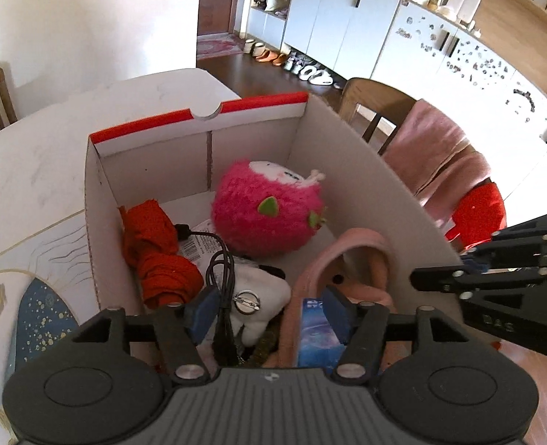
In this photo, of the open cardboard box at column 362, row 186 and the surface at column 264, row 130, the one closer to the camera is the open cardboard box at column 362, row 186.
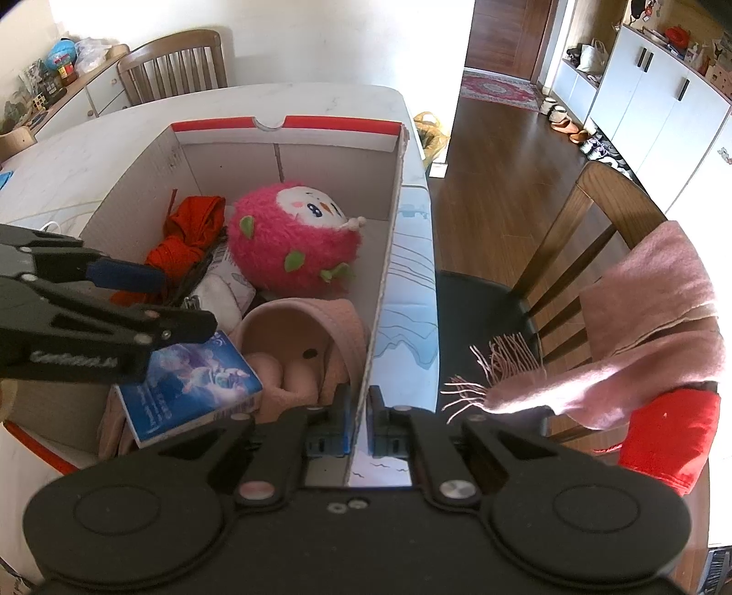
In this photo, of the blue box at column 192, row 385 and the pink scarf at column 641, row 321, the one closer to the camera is the blue box.
